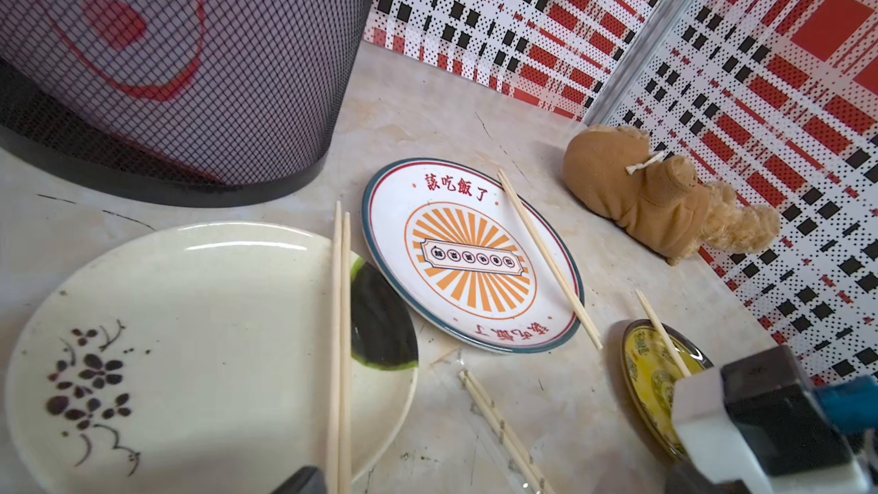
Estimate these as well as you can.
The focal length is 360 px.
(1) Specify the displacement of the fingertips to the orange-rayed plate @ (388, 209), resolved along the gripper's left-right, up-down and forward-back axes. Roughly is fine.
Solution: Left 82 mm, up 7 mm, forward 215 mm
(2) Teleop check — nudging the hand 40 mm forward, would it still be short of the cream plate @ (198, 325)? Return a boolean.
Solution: True
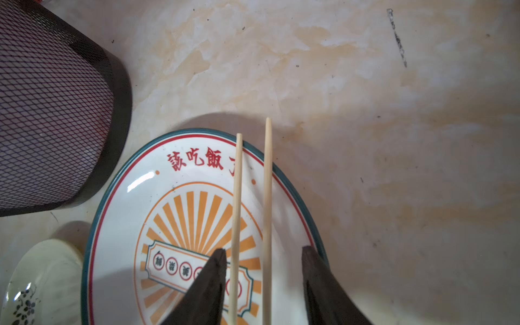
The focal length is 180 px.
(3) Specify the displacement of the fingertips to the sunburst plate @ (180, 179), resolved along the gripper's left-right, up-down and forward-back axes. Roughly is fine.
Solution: Left 70 mm, up 5 mm, forward 68 mm
